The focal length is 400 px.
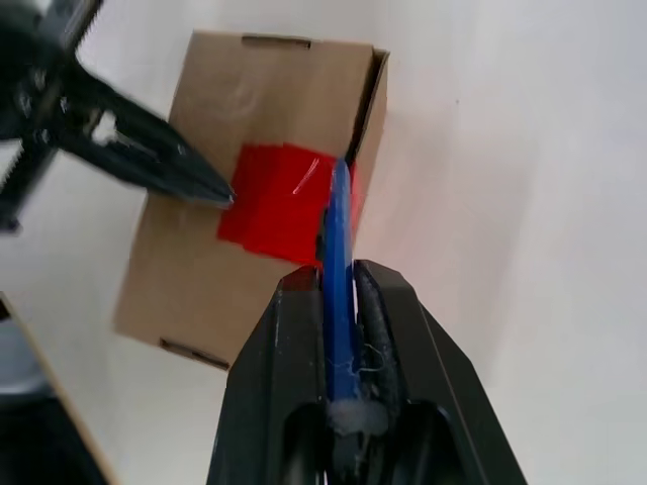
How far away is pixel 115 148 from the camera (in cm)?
15.4

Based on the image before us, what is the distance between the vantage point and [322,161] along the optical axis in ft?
0.516

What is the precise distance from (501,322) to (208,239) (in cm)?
15.1

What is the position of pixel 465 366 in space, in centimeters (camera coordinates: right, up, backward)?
(2.3, -2.0, -6.3)

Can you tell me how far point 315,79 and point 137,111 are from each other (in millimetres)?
73

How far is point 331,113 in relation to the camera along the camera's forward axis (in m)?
0.159

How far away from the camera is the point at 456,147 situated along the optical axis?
22.1 centimetres

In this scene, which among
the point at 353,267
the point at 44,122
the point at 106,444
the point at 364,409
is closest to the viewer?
the point at 364,409

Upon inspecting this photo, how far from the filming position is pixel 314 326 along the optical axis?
67 mm

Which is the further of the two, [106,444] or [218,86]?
[106,444]

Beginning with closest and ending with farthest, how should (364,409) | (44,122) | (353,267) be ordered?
(364,409) → (353,267) → (44,122)

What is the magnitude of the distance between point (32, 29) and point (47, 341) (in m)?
0.214

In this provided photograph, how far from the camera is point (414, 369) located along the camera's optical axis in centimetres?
6.0

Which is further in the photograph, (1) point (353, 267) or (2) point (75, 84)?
(2) point (75, 84)

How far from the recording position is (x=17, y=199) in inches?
6.02

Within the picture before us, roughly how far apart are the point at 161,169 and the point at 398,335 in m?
0.126

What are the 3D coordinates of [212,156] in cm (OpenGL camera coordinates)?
(-4.5, 3.7, -17.0)

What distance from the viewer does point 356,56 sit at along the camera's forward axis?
160 mm

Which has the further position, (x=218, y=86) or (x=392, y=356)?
(x=218, y=86)

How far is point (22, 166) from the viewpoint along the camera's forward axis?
14.8cm

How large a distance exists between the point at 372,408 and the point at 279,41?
157 millimetres

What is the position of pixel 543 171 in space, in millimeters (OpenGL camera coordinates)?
(120, 38, -211)

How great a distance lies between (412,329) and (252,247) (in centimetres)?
10.3
